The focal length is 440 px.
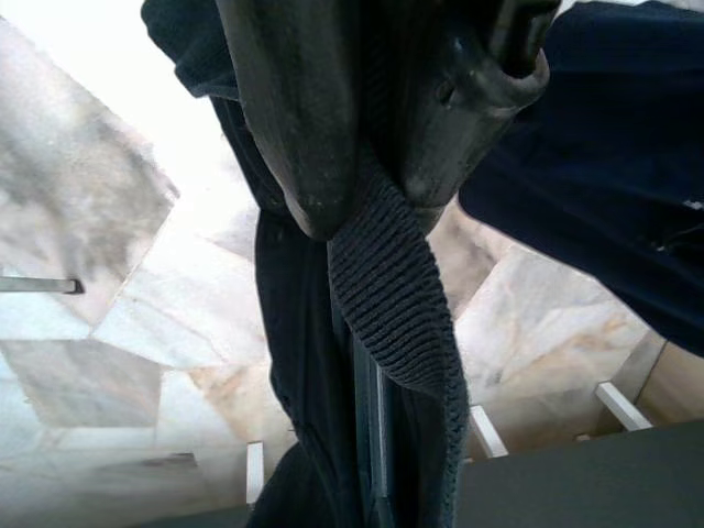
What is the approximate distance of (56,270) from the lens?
815 millimetres

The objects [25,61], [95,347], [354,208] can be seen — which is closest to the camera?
[354,208]

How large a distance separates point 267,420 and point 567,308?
816mm

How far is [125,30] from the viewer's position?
62.9cm

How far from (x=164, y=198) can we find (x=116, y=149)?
0.356ft

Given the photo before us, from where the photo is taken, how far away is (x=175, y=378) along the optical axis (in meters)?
1.000

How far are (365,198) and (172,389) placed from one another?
3.520 ft

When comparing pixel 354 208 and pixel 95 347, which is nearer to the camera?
pixel 354 208

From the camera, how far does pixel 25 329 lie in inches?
34.23

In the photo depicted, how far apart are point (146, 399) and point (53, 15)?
0.777 metres

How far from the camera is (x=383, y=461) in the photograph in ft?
0.376

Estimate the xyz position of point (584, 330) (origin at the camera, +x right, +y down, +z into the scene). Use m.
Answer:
(0.621, 0.154, 1.161)

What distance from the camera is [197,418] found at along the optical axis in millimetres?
1076

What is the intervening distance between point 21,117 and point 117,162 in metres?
0.140

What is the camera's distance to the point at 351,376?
122 millimetres

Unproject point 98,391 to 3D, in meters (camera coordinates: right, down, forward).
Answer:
(-0.571, 0.267, 0.981)

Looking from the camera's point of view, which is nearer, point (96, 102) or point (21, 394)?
point (96, 102)

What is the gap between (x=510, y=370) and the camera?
1.195 metres

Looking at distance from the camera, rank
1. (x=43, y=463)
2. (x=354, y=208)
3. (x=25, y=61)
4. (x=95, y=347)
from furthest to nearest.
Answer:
(x=43, y=463)
(x=95, y=347)
(x=25, y=61)
(x=354, y=208)

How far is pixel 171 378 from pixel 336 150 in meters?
1.055

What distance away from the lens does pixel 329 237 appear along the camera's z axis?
7.7 centimetres

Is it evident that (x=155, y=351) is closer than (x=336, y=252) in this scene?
No

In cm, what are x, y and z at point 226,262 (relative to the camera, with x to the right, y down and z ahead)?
(-24.9, -2.0, 86.7)
